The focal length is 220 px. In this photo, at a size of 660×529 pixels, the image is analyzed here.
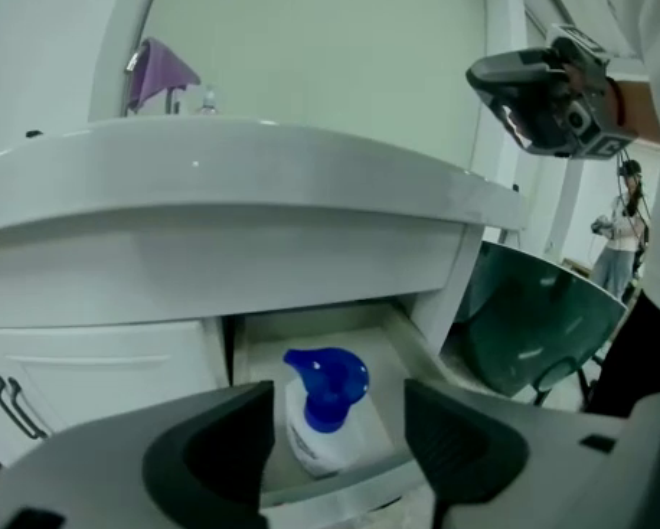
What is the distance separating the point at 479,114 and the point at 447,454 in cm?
146.0

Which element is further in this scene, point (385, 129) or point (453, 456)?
point (385, 129)

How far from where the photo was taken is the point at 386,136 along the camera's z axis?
0.85m

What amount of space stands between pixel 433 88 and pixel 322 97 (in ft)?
1.89

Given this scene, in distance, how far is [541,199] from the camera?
4.373 ft

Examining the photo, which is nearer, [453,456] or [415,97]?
[453,456]

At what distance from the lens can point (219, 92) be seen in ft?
1.91

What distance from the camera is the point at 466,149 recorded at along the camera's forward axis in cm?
101.1

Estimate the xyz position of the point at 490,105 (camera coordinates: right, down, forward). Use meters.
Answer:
(0.167, -0.173, 0.170)

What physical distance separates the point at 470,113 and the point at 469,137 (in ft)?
0.46

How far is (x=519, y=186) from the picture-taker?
1.33 m

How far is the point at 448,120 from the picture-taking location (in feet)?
2.98

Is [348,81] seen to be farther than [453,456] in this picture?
Yes

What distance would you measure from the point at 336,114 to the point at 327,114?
1.44 inches

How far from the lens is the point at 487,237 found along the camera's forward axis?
1.10m

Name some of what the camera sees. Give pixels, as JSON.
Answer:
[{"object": "metal handle", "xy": [18, 408]}, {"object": "open drawer", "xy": [386, 333]}, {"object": "white sink", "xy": [205, 196]}]

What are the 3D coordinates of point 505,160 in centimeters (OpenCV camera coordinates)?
(93.4, -58.1, 91.8)

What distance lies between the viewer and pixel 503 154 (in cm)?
89.6
